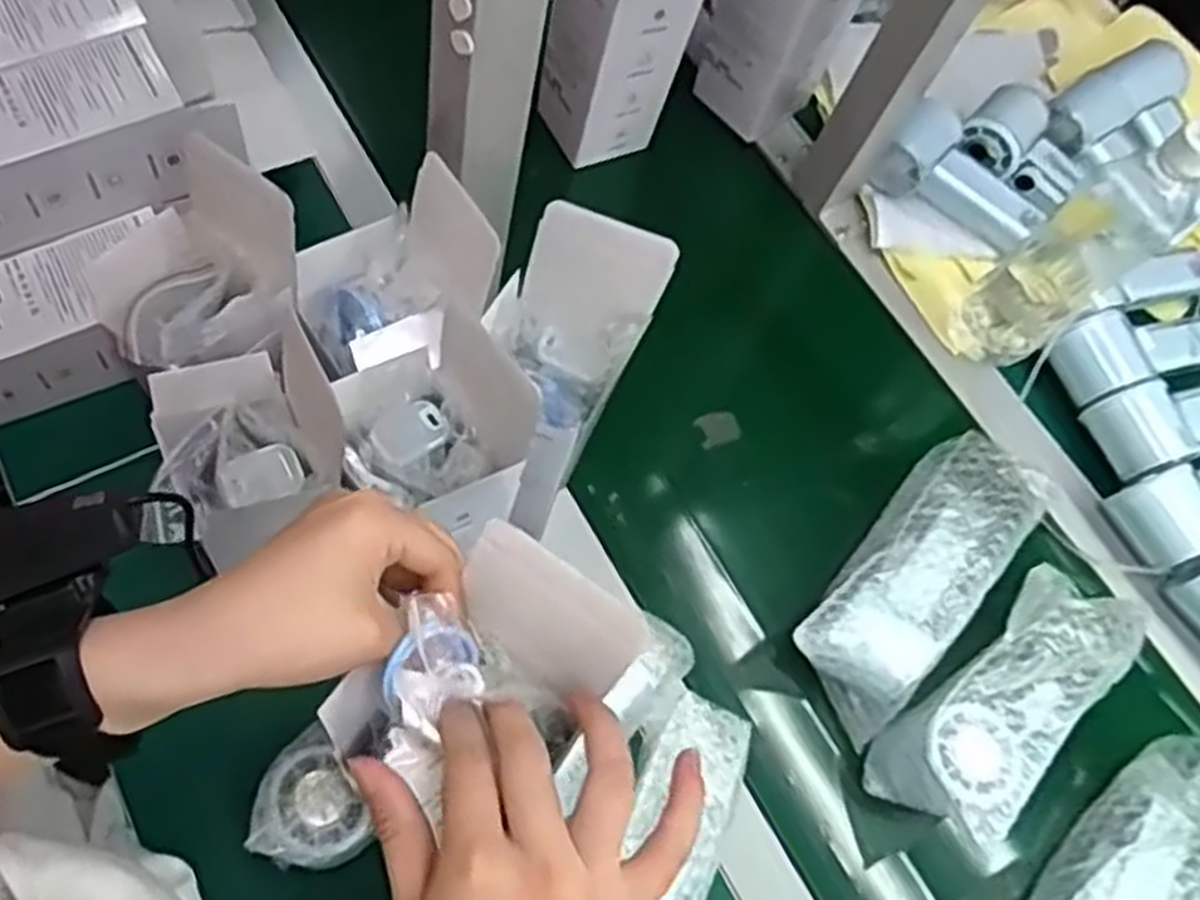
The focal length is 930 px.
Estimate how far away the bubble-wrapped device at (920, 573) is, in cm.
61.1
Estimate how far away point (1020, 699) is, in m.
0.553
